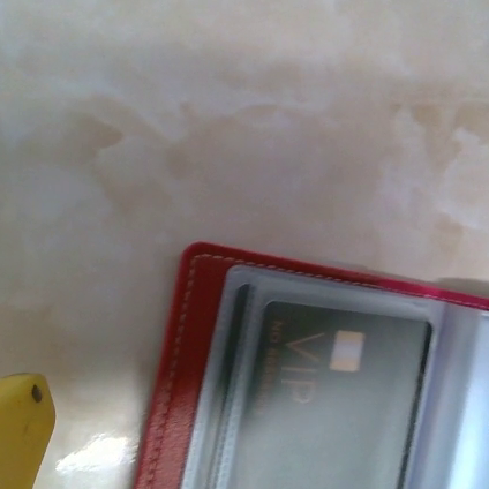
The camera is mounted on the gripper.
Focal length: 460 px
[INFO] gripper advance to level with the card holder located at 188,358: 1.0 inches
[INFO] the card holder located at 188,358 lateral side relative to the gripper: left
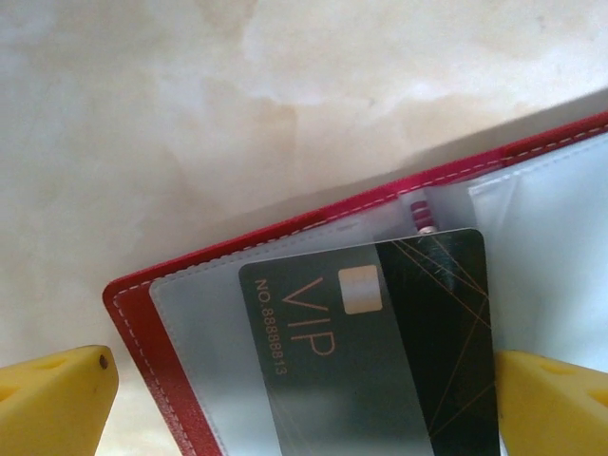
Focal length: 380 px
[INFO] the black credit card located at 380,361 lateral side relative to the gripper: right
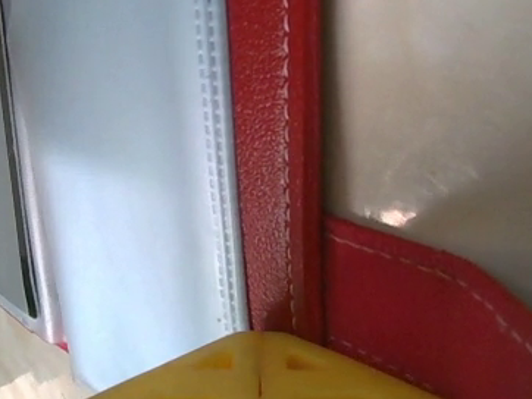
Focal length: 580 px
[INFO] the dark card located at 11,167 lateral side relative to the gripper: left
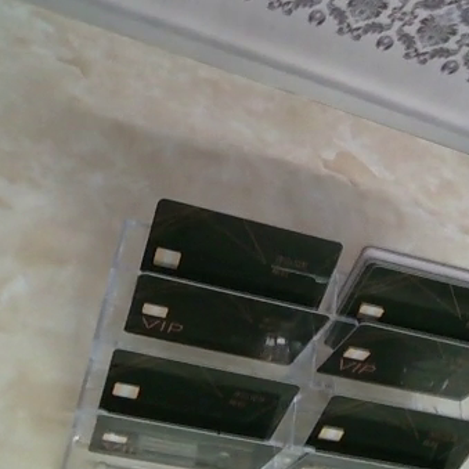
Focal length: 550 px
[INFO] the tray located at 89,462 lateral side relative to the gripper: left
